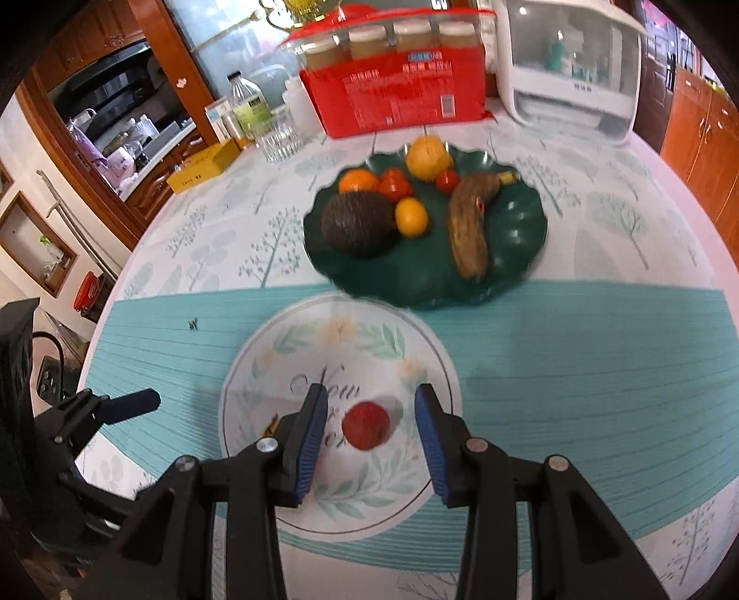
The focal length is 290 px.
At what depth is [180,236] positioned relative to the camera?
40.4cm

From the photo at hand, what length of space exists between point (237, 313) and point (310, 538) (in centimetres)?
22.5

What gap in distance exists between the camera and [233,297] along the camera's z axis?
0.947 feet

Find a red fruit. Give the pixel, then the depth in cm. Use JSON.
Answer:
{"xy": [366, 425], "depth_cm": 16.6}

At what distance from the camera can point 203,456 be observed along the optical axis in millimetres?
204

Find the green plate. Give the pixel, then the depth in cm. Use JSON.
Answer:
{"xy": [416, 282], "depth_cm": 23.4}

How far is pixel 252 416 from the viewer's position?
214 mm

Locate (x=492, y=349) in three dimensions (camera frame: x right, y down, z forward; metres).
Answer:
(0.092, 0.024, 0.197)

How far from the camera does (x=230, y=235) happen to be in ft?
1.159

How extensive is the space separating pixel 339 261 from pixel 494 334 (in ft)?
0.485

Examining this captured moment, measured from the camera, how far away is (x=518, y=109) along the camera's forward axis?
32.9 cm

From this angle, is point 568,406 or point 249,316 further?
point 249,316

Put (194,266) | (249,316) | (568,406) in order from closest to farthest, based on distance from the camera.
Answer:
1. (568,406)
2. (249,316)
3. (194,266)

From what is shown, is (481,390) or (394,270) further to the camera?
(394,270)

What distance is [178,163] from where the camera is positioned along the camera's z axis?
120.2cm

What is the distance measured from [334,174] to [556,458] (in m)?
0.404

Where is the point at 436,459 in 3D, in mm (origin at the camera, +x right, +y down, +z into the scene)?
(21, 46, 81)

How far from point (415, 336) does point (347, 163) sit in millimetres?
298

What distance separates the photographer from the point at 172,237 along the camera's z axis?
0.417m
